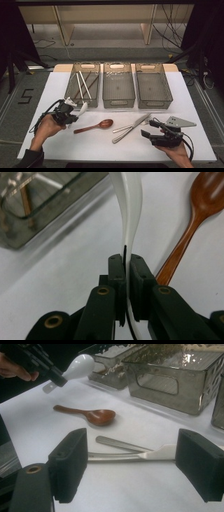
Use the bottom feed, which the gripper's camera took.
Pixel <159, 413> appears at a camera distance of 27 cm.
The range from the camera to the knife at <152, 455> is 20 cm.
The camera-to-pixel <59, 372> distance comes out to 34 cm.
